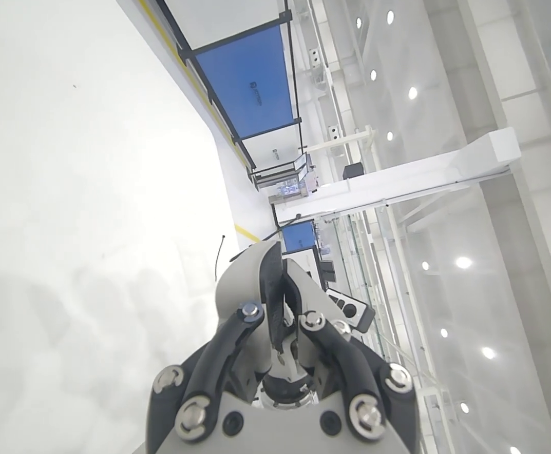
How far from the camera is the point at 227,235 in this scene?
558 mm

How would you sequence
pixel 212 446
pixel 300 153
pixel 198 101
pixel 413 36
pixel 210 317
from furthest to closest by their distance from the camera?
pixel 413 36 → pixel 300 153 → pixel 198 101 → pixel 210 317 → pixel 212 446

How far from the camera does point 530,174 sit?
8.188ft

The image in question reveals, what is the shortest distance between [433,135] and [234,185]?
3.099 m

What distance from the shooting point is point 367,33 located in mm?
4512

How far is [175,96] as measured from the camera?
484 mm

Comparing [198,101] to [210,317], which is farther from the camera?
[198,101]

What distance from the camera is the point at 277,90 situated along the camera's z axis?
7.200 feet

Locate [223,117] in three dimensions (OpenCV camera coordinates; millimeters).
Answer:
(-505, -1057, 2397)

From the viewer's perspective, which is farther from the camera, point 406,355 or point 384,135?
point 384,135

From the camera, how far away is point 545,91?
2608 millimetres

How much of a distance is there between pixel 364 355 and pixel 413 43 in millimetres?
5023

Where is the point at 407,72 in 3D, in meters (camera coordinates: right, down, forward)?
(2.088, -2.403, 3.852)

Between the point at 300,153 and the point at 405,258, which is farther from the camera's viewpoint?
the point at 405,258

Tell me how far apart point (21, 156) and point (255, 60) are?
2.170 metres

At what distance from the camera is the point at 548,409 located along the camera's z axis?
7.451ft

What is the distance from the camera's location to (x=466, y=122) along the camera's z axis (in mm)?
3152

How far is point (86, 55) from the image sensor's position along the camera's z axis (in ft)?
0.892

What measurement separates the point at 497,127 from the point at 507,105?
249 millimetres

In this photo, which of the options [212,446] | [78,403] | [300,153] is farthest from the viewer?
[300,153]

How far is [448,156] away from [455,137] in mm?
499

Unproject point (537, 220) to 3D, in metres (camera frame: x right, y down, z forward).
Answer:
(2.789, -0.054, 2.387)

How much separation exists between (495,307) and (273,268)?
4.023m
